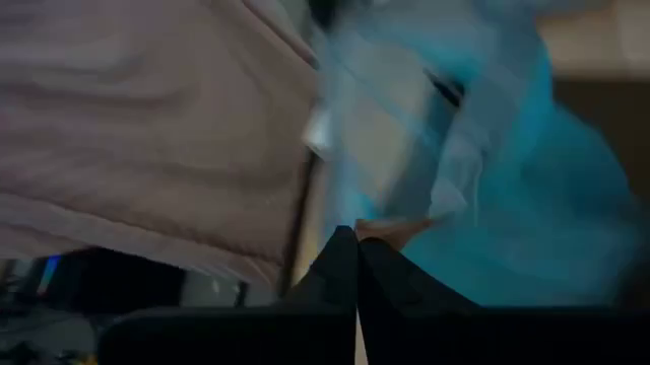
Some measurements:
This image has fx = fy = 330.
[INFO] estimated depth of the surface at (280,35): 58.6in.
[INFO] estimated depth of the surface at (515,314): 1.4in.
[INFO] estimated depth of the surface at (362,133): 11.4in.
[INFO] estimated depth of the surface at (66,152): 32.7in.
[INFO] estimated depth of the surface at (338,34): 11.8in.
